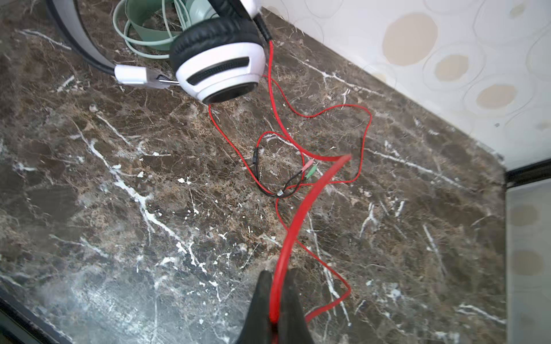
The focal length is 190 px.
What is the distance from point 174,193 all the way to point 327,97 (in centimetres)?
37.6

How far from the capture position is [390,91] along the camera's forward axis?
507 millimetres

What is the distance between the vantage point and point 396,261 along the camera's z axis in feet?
1.13

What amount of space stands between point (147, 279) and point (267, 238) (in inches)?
6.94

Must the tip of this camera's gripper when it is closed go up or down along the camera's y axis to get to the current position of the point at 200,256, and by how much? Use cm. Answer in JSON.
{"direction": "down", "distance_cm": 7.1}

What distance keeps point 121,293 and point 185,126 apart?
0.25 metres

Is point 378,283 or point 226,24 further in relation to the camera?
point 378,283

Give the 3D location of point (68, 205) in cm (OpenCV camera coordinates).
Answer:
(-30.1, 4.8, 28.0)

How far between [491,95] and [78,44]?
71.8cm

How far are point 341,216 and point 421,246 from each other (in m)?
0.16

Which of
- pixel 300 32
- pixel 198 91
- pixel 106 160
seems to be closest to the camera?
pixel 198 91

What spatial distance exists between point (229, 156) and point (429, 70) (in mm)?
499

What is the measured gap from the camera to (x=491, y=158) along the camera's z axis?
48.8 centimetres

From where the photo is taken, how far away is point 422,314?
0.32 metres

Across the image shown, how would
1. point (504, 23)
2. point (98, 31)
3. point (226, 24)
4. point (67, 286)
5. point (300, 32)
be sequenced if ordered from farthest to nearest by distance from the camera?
1. point (300, 32)
2. point (98, 31)
3. point (504, 23)
4. point (67, 286)
5. point (226, 24)

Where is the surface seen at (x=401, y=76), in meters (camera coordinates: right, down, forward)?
(0.323, -0.224, 0.493)

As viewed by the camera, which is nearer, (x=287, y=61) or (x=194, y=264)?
(x=194, y=264)

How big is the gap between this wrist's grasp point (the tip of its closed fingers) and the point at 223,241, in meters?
0.23

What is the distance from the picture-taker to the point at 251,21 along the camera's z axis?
19.3cm

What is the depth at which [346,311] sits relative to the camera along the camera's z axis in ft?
0.98

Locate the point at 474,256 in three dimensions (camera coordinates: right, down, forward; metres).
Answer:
(0.391, 0.160, 0.377)

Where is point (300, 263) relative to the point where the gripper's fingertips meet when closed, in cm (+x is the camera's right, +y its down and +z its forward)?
(4.2, 9.1, 21.7)

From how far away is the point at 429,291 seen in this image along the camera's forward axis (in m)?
0.34

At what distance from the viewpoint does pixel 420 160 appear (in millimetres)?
440

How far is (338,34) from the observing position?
0.50m

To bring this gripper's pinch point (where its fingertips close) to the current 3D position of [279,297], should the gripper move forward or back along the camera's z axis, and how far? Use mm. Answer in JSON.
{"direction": "back", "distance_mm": 22}

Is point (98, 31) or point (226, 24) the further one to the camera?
point (98, 31)
